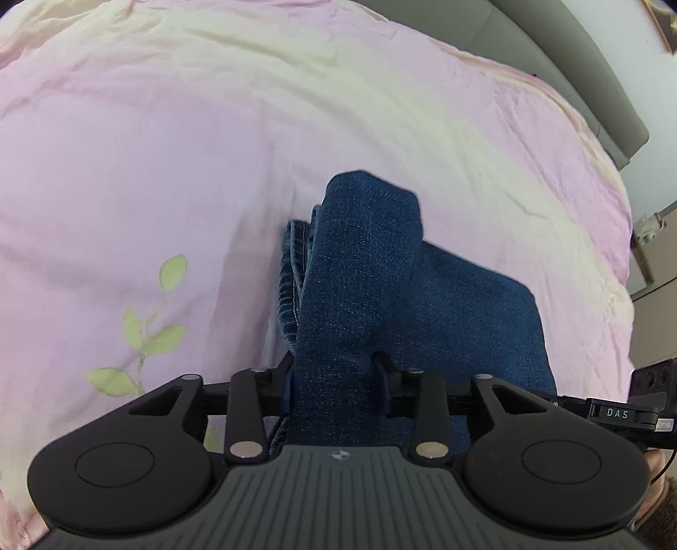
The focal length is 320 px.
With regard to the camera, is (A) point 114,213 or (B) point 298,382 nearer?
(B) point 298,382

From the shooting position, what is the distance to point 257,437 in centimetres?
6.5

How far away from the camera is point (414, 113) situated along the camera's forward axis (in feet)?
1.19

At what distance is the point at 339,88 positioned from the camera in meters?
0.30

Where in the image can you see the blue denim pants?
(444, 313)

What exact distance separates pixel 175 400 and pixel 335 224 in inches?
4.00

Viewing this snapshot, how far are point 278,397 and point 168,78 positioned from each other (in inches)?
10.15

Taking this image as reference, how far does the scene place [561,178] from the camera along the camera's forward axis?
0.61 m

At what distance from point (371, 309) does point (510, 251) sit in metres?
0.29

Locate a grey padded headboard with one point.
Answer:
(593, 85)

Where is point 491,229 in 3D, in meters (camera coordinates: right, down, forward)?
(0.183, -0.064, 0.344)

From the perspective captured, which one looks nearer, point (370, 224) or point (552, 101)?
point (370, 224)

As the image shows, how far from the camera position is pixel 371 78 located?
34.4cm

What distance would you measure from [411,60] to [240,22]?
307mm

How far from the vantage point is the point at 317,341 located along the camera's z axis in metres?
0.12

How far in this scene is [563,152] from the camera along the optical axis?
63.6 cm

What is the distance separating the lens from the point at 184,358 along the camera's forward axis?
134mm

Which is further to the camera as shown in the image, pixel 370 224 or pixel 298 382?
pixel 370 224

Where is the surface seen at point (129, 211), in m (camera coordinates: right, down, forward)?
(-0.116, -0.040, 0.144)
